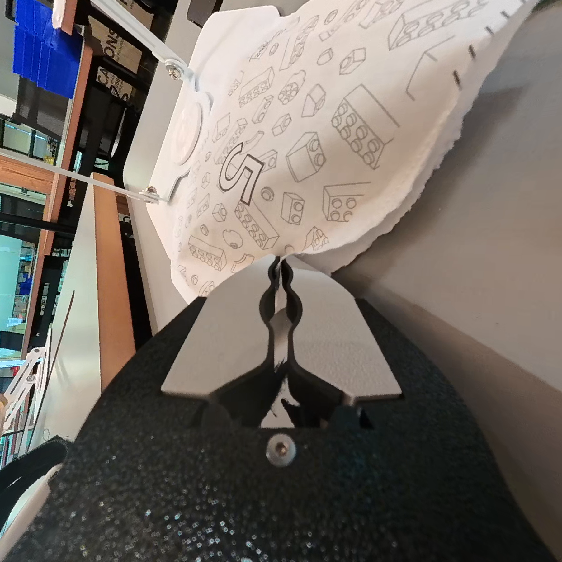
Need the closer of the white paper bag near (303, 138) and the spot at (91, 449) to the camera. Answer: The spot at (91, 449).
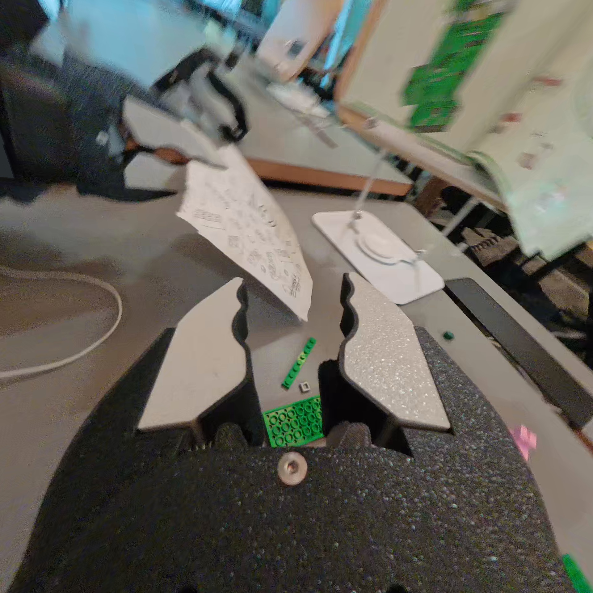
Need the closer of the grey table near (144, 256) and the green stud near (448, 335) to the camera. Answer: The grey table.
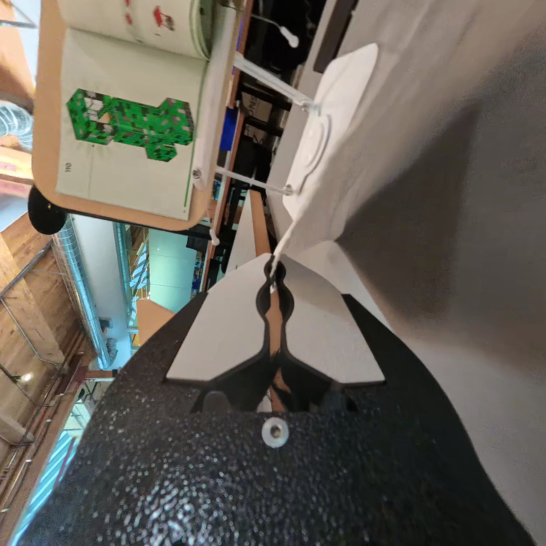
Need the closer of the spot at (57, 246) and the spot at (463, 469) to the camera. Answer: The spot at (463, 469).
